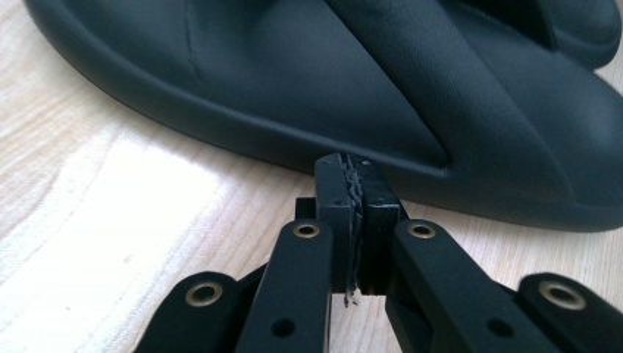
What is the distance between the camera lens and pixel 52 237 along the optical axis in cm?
9.7

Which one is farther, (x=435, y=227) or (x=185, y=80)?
(x=185, y=80)

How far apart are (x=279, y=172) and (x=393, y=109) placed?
4.9 cm

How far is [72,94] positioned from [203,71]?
48mm

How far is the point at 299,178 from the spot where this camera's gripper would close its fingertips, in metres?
0.021

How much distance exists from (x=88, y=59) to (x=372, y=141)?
0.098 m

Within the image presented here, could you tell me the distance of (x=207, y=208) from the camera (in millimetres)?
113

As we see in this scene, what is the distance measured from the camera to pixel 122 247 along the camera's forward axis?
10.2 cm

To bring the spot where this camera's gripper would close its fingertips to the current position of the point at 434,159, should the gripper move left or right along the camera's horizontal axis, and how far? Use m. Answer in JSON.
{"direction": "right", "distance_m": 0.036}

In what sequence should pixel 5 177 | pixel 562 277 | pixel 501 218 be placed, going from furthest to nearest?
pixel 501 218 → pixel 5 177 → pixel 562 277

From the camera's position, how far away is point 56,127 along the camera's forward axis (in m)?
0.106

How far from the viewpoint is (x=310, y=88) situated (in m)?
0.116

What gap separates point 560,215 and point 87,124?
191 millimetres

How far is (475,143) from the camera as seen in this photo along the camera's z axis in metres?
0.108

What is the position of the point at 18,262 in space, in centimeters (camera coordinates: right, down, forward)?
(-8.6, 2.5, 9.3)

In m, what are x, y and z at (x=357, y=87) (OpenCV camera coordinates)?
(0.017, -0.033, 0.119)

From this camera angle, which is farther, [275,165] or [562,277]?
[275,165]

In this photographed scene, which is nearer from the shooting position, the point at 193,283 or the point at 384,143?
the point at 193,283

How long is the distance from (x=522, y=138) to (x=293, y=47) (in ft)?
0.283

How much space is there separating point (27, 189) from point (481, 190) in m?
0.156

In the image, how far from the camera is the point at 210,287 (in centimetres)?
6.1

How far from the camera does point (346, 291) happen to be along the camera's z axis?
0.082m

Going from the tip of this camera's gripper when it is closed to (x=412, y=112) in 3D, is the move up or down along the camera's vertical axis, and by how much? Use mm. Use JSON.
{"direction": "up", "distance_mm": 26}

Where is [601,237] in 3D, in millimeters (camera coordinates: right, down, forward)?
(151, 32, 165)

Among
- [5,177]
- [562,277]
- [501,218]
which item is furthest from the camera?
[501,218]

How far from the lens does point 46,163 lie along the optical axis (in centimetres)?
10.2

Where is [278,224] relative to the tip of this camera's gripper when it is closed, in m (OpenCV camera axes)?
(-0.022, 0.016, 0.007)
